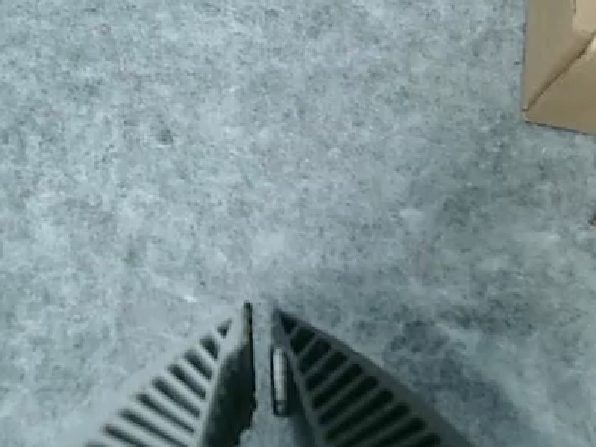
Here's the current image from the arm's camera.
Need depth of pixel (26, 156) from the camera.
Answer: 171mm
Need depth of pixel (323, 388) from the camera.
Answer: 106mm
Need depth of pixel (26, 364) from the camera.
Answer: 152mm
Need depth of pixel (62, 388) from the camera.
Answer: 150mm
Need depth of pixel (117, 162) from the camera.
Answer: 172mm
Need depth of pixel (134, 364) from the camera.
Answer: 153mm
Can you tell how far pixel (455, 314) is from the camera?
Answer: 160mm
